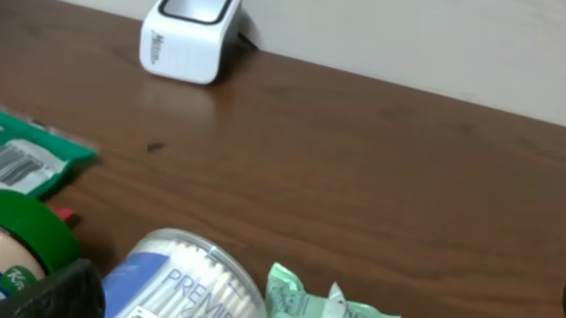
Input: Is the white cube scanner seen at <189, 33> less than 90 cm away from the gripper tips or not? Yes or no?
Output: Yes.
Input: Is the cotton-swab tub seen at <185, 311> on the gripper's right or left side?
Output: Left.
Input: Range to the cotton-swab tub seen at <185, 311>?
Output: 19.2 cm.
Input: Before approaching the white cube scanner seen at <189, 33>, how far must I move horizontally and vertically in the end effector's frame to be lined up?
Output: Left by 14.7 cm and down by 3.8 cm.
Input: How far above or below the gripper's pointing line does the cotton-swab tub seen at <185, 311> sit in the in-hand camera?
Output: Down by 7.8 cm.
